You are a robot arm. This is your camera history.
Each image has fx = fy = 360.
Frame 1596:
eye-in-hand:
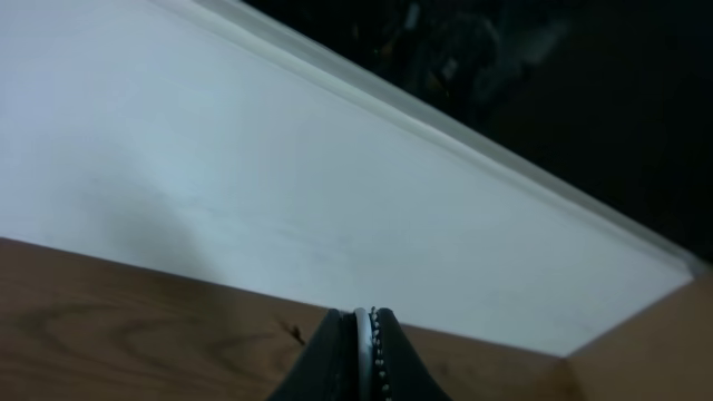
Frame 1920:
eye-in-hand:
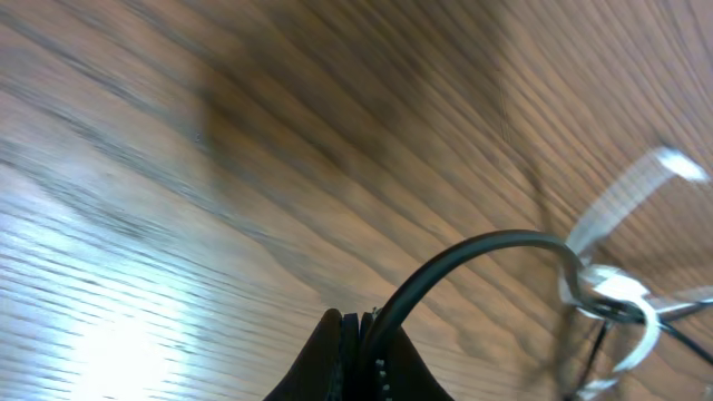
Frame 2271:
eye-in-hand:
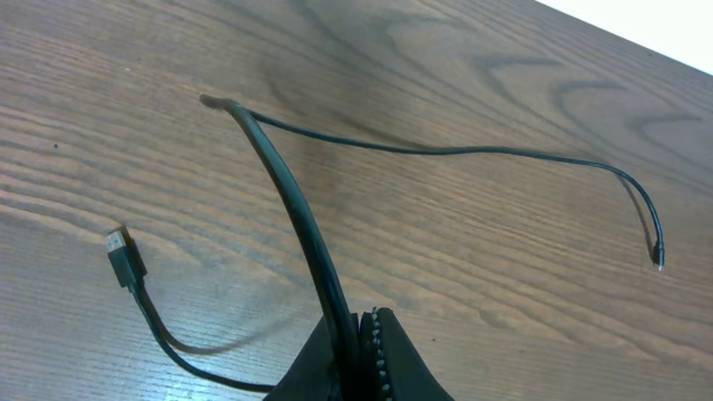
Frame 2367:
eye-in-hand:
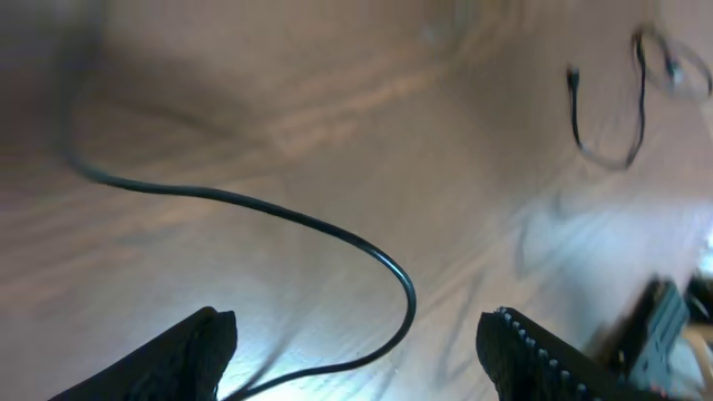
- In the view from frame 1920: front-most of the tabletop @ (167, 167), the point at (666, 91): The tabletop @ (167, 167).
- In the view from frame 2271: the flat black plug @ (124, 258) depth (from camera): 261 mm.
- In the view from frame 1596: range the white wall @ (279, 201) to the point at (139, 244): 201 mm.
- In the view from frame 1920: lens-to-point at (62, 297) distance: 112 mm.
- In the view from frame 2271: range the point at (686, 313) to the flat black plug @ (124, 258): 540 mm.
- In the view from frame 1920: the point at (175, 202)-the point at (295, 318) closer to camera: The point at (175, 202).
